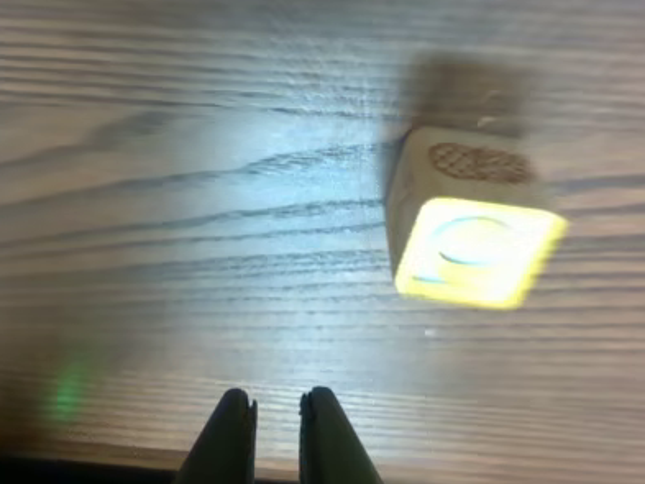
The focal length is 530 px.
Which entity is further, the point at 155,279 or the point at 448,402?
the point at 448,402

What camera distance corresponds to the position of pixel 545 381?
0.706ft

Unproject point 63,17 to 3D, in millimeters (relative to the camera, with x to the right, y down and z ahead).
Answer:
(-65, -56, 125)

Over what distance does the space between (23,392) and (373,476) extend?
0.725 feet

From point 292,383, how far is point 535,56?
0.15m

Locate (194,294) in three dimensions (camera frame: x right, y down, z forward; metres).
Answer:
(-0.046, 0.019, 0.188)

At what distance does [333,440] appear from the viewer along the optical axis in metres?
0.07

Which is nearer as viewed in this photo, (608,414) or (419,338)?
(419,338)

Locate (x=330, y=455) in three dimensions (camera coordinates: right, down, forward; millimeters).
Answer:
(1, 28, 71)

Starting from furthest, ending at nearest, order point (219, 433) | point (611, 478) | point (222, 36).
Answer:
point (611, 478) → point (222, 36) → point (219, 433)

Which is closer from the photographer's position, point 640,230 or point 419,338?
point 640,230

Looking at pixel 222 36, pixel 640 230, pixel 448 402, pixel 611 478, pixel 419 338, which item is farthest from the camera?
pixel 611 478

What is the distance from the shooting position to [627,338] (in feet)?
0.65

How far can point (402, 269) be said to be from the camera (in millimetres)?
137

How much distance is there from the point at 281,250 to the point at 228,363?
6.5 cm

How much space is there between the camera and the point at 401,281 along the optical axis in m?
0.14

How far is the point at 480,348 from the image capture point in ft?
0.67

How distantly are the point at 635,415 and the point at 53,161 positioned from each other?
23.9cm

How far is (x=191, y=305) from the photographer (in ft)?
0.63

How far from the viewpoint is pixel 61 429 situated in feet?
0.82

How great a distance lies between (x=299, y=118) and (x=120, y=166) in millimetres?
56

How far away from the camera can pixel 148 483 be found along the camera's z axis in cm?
26.0
